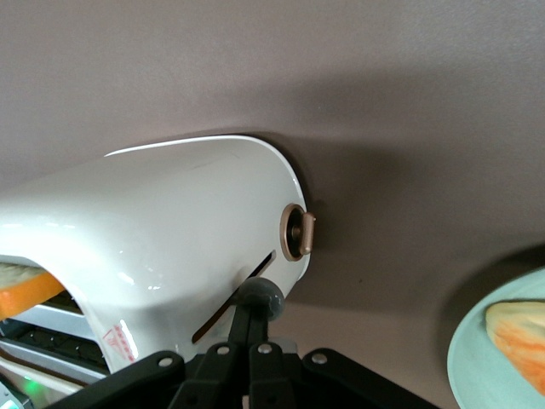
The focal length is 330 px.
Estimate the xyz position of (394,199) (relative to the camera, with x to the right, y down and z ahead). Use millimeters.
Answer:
(84, -4, 232)

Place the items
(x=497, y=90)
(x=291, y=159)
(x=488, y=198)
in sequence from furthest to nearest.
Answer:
(x=291, y=159), (x=488, y=198), (x=497, y=90)

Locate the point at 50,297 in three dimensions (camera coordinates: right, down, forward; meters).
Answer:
(-0.117, 0.048, 0.169)

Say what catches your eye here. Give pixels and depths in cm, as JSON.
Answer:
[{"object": "bronze dial", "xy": [298, 233], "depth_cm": 22.8}, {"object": "grey toaster button", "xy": [266, 295], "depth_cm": 15.5}]

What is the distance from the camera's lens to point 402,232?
0.239m

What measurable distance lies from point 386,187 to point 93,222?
0.182 meters

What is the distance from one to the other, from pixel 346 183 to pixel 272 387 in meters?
0.181

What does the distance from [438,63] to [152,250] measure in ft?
0.615

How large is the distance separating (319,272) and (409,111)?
0.485 feet

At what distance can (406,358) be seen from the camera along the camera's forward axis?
0.279 meters

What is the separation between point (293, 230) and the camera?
225 mm

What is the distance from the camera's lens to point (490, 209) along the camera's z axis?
8.20 inches

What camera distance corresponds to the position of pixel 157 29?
0.262m

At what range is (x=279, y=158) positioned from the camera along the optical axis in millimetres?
238

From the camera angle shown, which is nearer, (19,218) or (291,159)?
(19,218)

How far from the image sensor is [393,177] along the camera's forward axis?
0.227 meters

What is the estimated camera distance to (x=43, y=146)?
1.260 feet

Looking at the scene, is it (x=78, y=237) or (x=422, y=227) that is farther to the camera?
(x=422, y=227)
